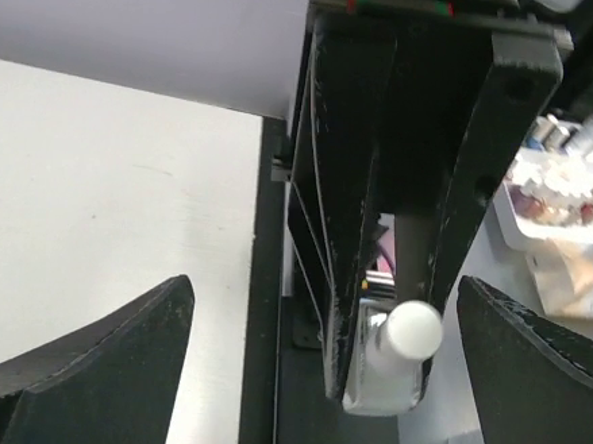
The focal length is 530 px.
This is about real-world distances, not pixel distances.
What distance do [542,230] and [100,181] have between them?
598 millimetres

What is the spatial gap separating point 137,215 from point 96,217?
1.70 inches

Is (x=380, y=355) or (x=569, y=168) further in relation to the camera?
(x=569, y=168)

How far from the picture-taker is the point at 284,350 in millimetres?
570

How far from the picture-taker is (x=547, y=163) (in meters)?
0.819

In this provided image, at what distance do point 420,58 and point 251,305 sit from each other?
468 millimetres

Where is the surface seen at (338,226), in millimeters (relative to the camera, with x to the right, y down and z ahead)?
(14, 1, 172)

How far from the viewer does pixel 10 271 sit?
1.793 feet

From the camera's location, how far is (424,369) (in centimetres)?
17.5

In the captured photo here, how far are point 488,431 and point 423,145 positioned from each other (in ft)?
0.317

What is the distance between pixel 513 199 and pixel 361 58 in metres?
0.686

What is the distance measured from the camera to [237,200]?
672mm

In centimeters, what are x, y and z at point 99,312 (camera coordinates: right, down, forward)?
(-19.8, 9.1, 54.6)

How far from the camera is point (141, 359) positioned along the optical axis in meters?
0.113

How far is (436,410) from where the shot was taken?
22.67 inches

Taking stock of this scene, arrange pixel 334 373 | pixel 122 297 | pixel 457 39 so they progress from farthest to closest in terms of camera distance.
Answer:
pixel 122 297, pixel 334 373, pixel 457 39

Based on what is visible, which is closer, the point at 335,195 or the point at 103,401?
the point at 103,401

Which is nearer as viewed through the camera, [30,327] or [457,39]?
[457,39]

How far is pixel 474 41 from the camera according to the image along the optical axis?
151mm

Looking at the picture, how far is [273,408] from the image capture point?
0.537m

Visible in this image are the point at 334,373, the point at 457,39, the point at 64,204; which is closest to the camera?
the point at 457,39

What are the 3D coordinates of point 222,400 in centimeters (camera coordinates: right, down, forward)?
(-7.3, 17.6, 52.6)

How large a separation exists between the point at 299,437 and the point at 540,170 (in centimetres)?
55.2
